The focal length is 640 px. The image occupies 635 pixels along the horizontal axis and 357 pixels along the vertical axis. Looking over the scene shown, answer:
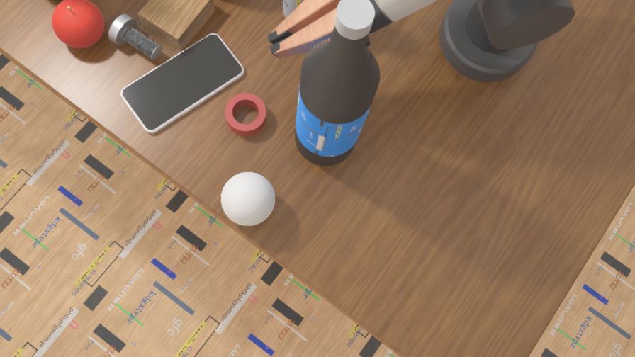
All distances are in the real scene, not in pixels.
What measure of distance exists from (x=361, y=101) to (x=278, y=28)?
15.7 cm

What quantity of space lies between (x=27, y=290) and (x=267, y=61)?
1.057 meters

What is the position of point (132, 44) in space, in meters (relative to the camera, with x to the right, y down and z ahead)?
(-0.225, -0.164, 0.775)

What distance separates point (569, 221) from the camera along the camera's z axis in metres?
0.778

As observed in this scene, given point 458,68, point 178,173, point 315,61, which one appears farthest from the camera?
point 458,68

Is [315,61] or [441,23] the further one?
[441,23]

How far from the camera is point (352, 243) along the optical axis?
0.753 metres

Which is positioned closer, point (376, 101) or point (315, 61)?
point (315, 61)

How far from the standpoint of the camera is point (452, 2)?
0.810m

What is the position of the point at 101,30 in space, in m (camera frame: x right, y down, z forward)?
(-0.263, -0.181, 0.773)

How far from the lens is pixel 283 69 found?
80.5 cm

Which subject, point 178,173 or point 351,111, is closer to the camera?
point 351,111

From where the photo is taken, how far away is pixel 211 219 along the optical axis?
1611 mm

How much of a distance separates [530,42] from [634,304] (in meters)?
1.156

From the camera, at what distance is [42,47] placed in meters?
0.791

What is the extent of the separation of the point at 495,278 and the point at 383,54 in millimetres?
313

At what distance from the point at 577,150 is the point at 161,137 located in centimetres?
51.8

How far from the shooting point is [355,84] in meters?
0.573

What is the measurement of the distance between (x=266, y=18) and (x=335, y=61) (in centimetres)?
30.0

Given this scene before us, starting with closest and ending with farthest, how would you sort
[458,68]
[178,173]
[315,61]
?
[315,61], [178,173], [458,68]

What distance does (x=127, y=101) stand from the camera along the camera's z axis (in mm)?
771

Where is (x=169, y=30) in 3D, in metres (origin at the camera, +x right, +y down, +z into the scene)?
(-0.180, -0.180, 0.772)

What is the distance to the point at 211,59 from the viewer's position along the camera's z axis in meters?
0.793
